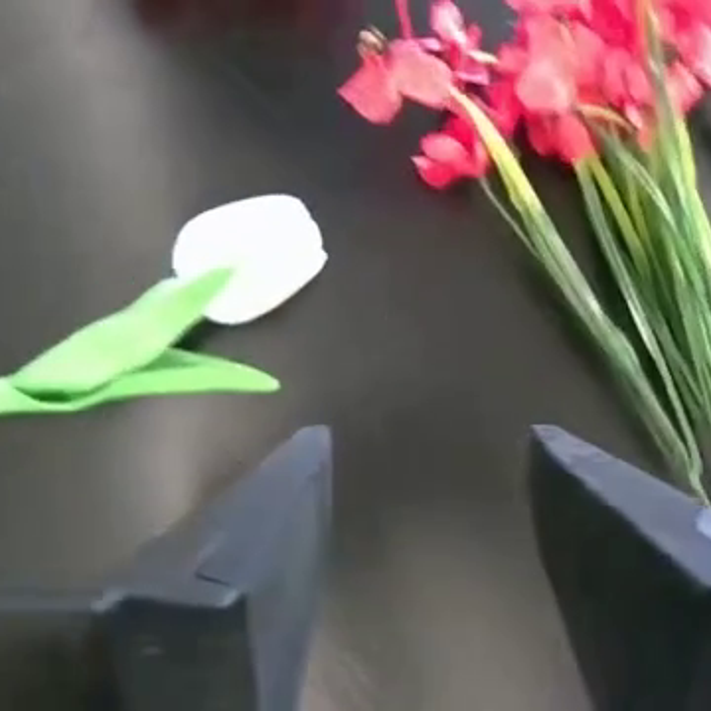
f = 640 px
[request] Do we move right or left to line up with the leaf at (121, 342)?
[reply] left
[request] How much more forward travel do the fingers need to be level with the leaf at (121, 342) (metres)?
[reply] 0.081 meters
